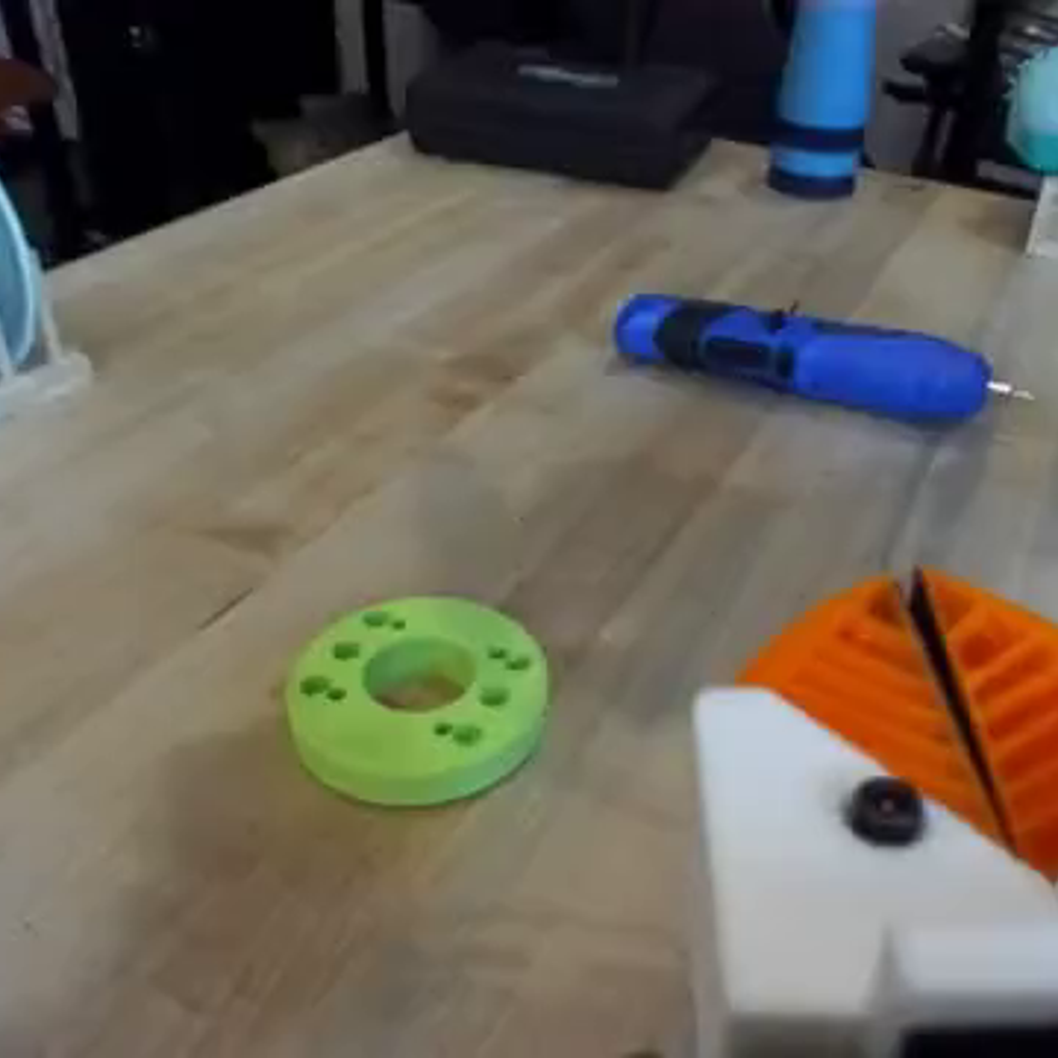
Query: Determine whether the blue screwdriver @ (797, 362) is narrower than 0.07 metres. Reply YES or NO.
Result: YES
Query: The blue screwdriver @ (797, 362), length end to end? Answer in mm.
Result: 203 millimetres
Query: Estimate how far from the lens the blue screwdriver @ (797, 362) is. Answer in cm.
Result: 57.2 centimetres
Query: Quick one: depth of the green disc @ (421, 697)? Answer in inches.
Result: 15.1 inches
